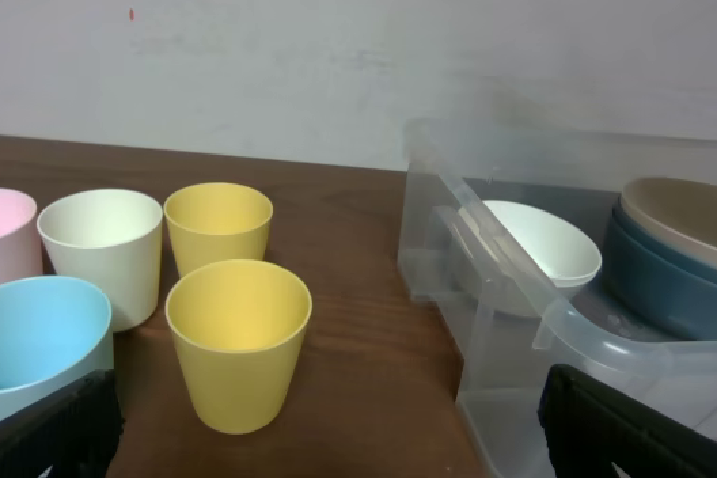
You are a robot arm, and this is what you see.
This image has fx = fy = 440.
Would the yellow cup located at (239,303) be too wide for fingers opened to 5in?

No.

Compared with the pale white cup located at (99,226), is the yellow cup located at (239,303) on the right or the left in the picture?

Right.

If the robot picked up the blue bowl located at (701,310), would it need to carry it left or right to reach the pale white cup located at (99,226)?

Left.

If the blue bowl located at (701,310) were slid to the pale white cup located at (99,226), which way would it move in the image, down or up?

Up.

